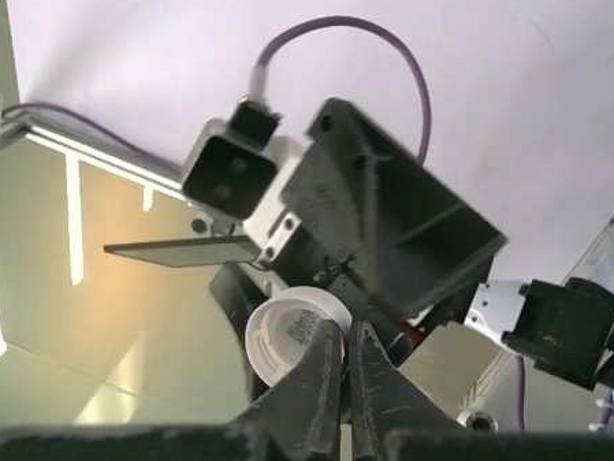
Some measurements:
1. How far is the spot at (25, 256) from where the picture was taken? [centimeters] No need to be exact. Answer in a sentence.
The camera sees the spot at (25, 256) at a depth of 128 centimeters.
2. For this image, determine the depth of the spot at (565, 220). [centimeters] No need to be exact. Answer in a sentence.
The camera is separated from the spot at (565, 220) by 74 centimeters.
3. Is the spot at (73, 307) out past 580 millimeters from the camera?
yep
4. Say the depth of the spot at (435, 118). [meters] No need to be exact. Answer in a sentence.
In this image, the depth of the spot at (435, 118) is roughly 0.72 meters.
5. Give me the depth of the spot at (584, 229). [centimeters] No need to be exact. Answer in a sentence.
The z-distance from the camera to the spot at (584, 229) is 74 centimeters.
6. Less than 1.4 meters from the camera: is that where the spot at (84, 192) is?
yep
